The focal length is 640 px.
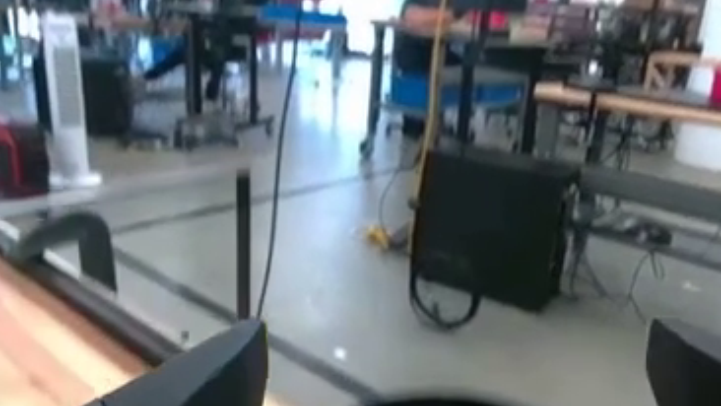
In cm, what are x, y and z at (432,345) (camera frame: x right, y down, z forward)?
(25.3, 50.0, 220.9)

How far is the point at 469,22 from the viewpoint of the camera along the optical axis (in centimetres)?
304.5

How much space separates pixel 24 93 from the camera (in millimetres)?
4885

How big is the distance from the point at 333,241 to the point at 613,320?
53.08 inches

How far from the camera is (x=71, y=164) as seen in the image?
3565 mm

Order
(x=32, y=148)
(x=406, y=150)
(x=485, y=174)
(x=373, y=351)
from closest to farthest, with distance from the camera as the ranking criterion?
(x=373, y=351), (x=485, y=174), (x=32, y=148), (x=406, y=150)

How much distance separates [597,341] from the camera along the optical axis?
2.279 metres

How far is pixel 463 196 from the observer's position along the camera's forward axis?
2.425 metres

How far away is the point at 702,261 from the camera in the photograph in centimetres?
247.2

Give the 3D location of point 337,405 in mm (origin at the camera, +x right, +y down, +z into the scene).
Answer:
(-65, 593, 1862)

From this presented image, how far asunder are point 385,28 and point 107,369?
160.90 inches

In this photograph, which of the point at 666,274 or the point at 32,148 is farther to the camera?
the point at 32,148

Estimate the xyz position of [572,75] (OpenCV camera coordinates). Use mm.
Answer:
(866, -518, 2582)

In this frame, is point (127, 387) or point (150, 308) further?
point (150, 308)

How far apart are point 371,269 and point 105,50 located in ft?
9.617

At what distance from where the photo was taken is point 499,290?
97.20 inches

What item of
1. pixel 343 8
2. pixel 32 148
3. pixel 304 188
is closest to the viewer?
pixel 32 148

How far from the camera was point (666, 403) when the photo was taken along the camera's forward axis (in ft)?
0.318

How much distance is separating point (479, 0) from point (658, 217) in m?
1.258

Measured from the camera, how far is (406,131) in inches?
190.24

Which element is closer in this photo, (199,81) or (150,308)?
(150,308)

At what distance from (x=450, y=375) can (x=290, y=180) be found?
7.415 ft

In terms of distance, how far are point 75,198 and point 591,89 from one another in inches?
102.20
